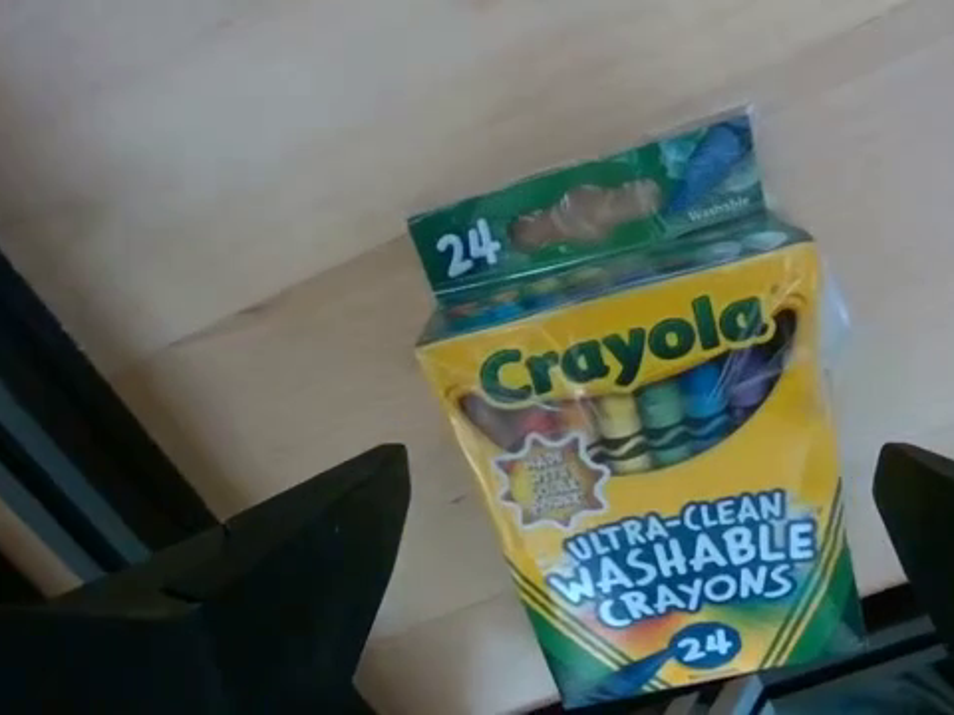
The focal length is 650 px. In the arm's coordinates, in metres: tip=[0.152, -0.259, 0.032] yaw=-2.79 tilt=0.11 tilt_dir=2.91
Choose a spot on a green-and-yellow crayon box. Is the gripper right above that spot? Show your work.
Green-and-yellow crayon box: at (648, 457)
Spot straight below the gripper: (616, 428)
Error right in the picture ≈ 0.006 m
Error up in the picture ≈ -0.007 m
Picture right, in the arm's axes = (cos(yaw), sin(yaw)) = (cos(-2.79), sin(-2.79)) = (-0.939, -0.344)
Picture up, in the arm's axes = (-sin(yaw), cos(yaw)) = (0.344, -0.939)
Move = error right × picture right + error up × picture up = 0.006 × (-0.939, -0.344) + (-0.007) × (0.344, -0.939) = (-0.008, 0.005) m
New position = tip + move = (0.152, -0.259) + (-0.008, 0.005) = (0.144, -0.254) m
Distance to move = √((-0.008)² + 0.005²) = 0.009 m
Lined up (within 0.02 m)? 0.009 < 0.02, so yes
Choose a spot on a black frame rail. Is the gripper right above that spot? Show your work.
Black frame rail: at (50, 457)
Spot straight below the gripper: (616, 428)
Error right in the picture ≈ -0.123 m
Error up in the picture ≈ -0.014 m
Picture right, in the arm's axes = (cos(yaw), sin(yaw)) = (cos(-2.79), sin(-2.79)) = (-0.939, -0.344)
Picture up, in the arm's axes = (-sin(yaw), cos(yaw)) = (0.344, -0.939)
Move = error right × picture right + error up × picture up = -0.123 × (-0.939, -0.344) + (-0.014) × (0.344, -0.939) = (0.111, 0.055) m
New position = tip + move = (0.152, -0.259) + (0.111, 0.055) = (0.263, -0.204) m
Distance to move = √(0.111² + 0.055²) = 0.124 m
Lined up (within 0.02 m)? 0.124 ≥ 0.02, so no
